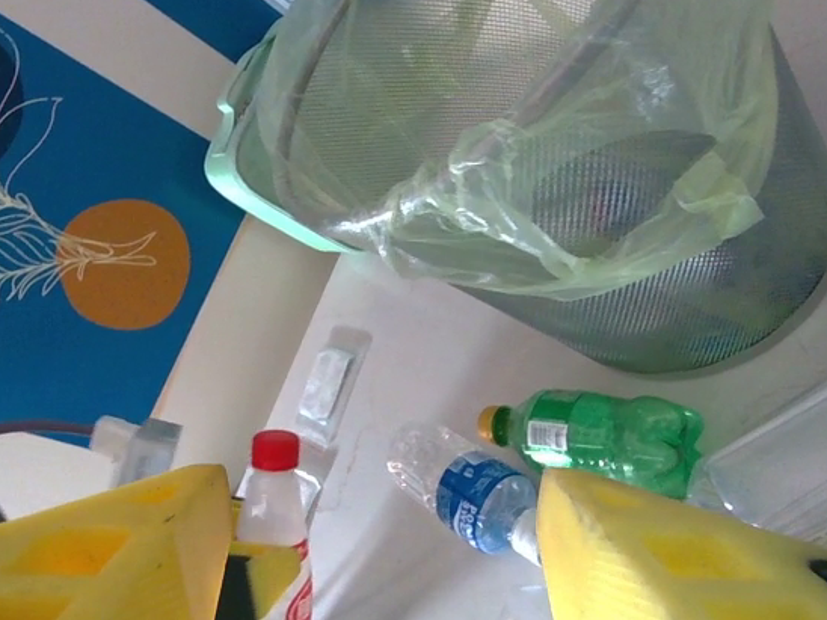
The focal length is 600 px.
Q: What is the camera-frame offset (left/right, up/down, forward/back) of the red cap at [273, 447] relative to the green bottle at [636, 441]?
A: Left by 22.2 centimeters, then down by 0.2 centimeters, then back by 0.4 centimeters
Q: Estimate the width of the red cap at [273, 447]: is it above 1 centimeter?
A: Yes
